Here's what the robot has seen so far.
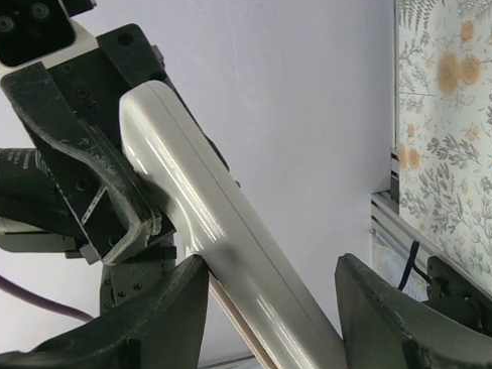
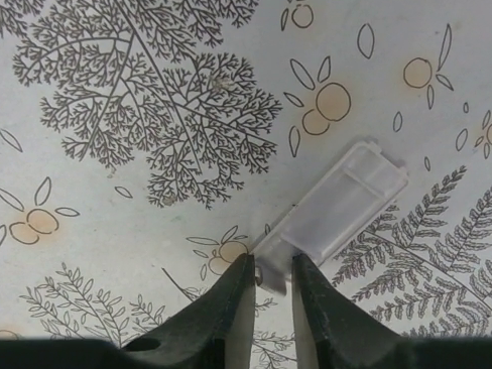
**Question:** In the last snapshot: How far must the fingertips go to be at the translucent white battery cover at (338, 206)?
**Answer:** approx 29 millimeters

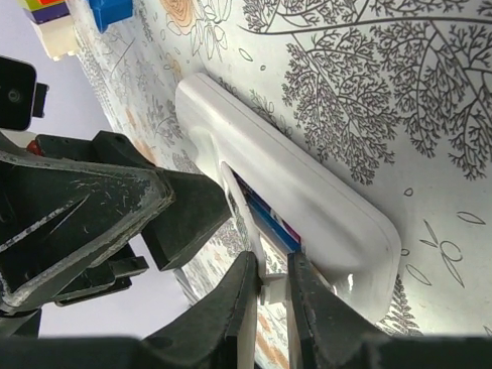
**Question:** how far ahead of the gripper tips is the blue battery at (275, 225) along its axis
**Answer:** 18 millimeters along the approach axis.

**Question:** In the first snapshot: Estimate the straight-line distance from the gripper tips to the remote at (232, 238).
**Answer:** 25 millimeters, roughly.

